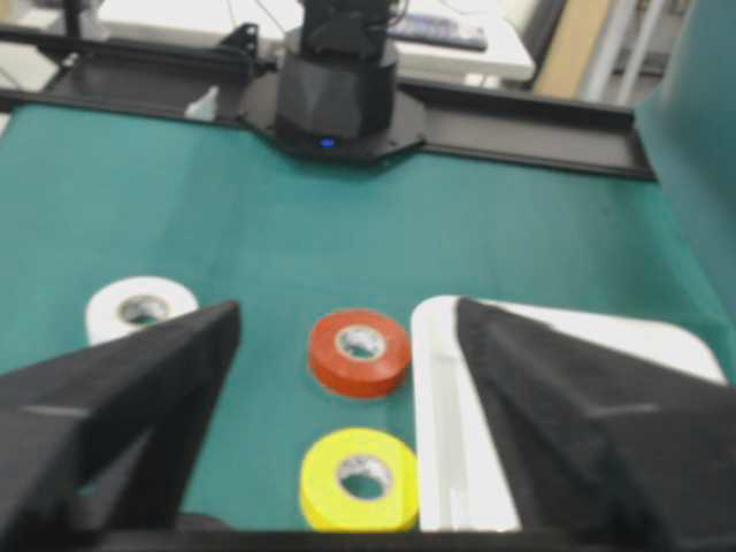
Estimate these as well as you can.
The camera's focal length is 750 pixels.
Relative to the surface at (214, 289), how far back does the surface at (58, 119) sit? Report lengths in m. 0.169
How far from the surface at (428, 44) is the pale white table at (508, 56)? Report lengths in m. 0.124
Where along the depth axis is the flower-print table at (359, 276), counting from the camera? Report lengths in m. no flower-print table in view
